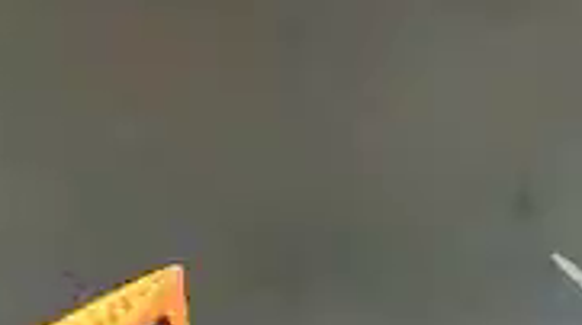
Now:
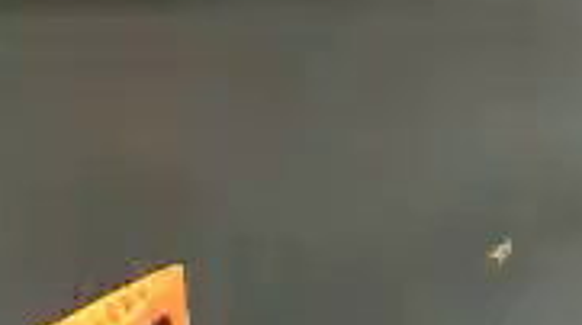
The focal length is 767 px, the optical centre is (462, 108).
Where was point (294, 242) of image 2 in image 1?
[424, 83]
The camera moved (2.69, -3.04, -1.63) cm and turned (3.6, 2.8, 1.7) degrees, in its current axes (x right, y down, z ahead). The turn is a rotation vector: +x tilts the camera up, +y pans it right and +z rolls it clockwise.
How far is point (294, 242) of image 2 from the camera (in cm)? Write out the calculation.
In image 1: (424, 83)
Lens distortion: small
With the camera's turn undone = (424, 83) rotated by (-3.6, -2.8, -1.7) degrees = (386, 133)
Parallax in y = 133 - 242 = -109 px
Pixels from centre = 133 - 108 = 25 px
Depth = (focal length · move down - pixels from centre · move ahead) / parallax = (767 · (-3.04) - 25 · (-1.63)) / (-109) = (-2331.68 - (-40.75)) / (-109) = -2290.93 / (-109) = 21.0 cm
